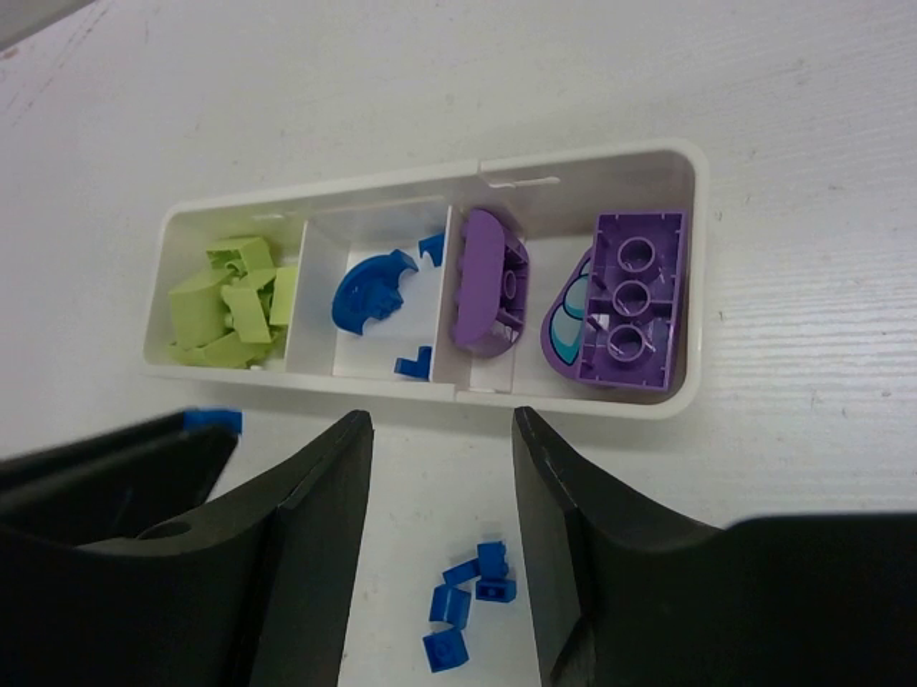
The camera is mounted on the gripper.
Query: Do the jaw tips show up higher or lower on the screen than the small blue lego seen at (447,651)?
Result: Higher
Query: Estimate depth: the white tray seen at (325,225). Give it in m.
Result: Approx. 0.301 m
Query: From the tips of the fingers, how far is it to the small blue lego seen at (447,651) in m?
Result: Approx. 0.162 m
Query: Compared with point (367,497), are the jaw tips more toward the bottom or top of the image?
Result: Top
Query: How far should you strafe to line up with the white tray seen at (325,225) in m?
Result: 0.066 m left
